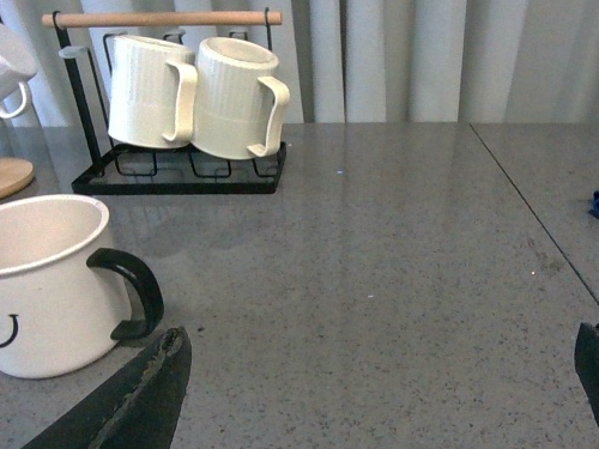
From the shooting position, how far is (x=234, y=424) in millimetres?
267

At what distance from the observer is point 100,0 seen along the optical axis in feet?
2.208

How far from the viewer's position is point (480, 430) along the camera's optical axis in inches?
9.94

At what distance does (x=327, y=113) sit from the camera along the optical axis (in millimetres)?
736

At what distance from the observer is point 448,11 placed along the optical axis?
0.642 m

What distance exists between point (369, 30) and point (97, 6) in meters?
0.378

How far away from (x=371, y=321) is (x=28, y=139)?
61.9 centimetres

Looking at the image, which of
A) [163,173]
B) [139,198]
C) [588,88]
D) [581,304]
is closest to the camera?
[581,304]

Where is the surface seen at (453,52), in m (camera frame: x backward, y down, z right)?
(-0.671, -0.247, 0.221)

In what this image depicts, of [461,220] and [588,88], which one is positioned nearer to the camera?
[461,220]

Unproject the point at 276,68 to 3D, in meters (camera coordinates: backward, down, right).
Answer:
(-0.454, -0.147, -0.022)

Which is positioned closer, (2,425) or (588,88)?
(2,425)

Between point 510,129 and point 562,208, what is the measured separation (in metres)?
0.246

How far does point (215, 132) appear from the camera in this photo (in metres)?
0.465

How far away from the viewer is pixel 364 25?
66.2 centimetres

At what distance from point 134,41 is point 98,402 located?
43.5 cm

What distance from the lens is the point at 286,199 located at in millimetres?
508

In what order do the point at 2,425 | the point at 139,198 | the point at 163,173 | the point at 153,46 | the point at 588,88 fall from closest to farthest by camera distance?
1. the point at 2,425
2. the point at 153,46
3. the point at 139,198
4. the point at 163,173
5. the point at 588,88

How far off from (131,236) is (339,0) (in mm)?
437

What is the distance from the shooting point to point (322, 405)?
274mm

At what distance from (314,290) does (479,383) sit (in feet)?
0.456

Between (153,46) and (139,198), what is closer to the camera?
(153,46)

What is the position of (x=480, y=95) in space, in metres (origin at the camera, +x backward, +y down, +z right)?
(-0.709, -0.197, 0.276)
